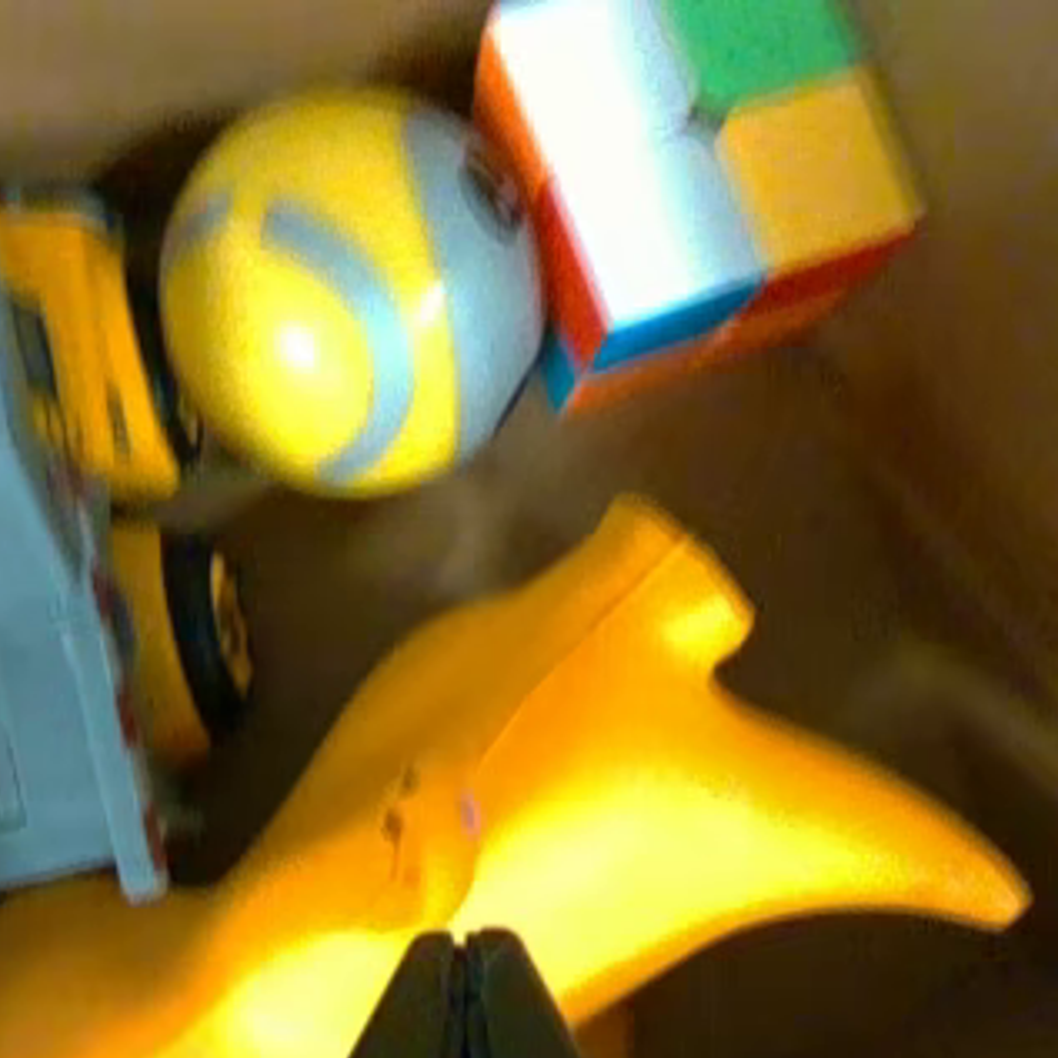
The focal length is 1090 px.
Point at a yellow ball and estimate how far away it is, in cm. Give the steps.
Position in the image: (352, 282)
Endpoints: (350, 91), (350, 492)
Size in the image = 492 − 91 = 401 px
Real size ≈ 5.6 cm
Depth = focal length × real size ÷ size in the image = 1090 × 5.6 ÷ 401 = 15.2 cm
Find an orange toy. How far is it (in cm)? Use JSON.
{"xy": [552, 796], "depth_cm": 12.9}
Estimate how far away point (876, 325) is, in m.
0.179
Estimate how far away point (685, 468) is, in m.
0.202
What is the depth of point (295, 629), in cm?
19.6
